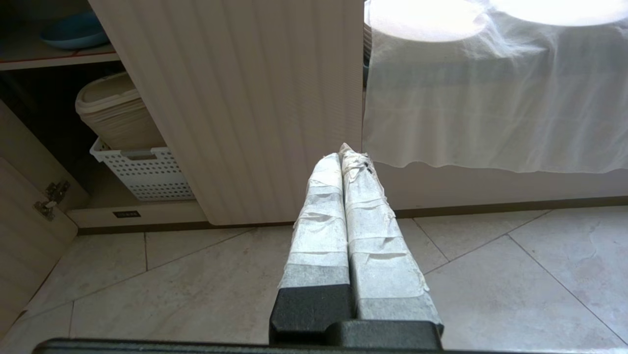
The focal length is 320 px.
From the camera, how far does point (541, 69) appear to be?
1.850 feet

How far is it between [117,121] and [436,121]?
2.347 ft

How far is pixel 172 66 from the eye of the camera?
53.7 cm

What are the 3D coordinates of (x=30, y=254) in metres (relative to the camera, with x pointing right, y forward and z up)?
(-0.703, 0.765, -0.192)

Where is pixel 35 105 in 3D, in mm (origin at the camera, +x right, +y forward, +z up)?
(-817, 906, 207)

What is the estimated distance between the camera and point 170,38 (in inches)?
19.77

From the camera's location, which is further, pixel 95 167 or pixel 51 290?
pixel 95 167

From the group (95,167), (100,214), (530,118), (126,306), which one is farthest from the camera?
(95,167)

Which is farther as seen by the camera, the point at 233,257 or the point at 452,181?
the point at 233,257

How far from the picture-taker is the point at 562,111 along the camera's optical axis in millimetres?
613

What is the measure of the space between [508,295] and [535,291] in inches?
2.55

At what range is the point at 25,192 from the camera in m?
0.75

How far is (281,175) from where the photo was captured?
2.397ft

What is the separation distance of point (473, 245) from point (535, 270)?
142mm

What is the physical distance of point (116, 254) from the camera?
2.886ft

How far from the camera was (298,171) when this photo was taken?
723 millimetres

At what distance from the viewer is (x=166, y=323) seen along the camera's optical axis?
0.74 metres

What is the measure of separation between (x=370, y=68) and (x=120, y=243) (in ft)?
2.76

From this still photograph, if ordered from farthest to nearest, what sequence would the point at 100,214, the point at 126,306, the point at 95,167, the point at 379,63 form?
the point at 95,167 > the point at 100,214 > the point at 126,306 > the point at 379,63

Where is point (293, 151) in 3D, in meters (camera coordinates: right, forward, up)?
(-0.047, 0.679, 0.055)

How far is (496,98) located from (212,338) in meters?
0.79

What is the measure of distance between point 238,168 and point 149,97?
0.23 metres

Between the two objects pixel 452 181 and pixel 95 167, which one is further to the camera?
pixel 95 167
